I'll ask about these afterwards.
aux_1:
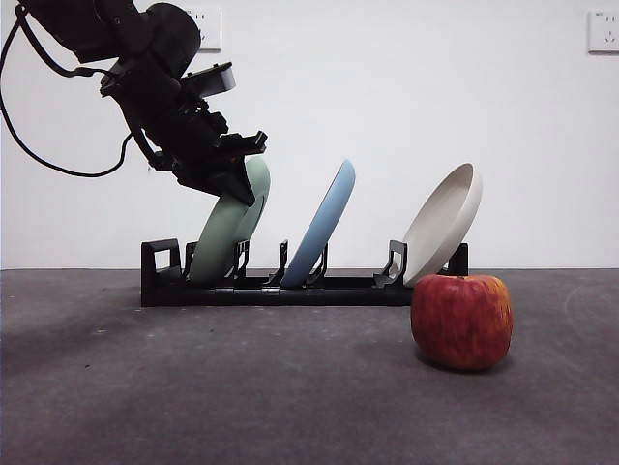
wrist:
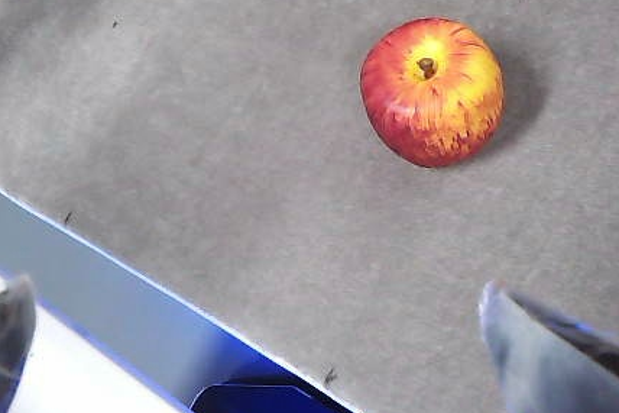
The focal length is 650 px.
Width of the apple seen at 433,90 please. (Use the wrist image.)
7.4 cm
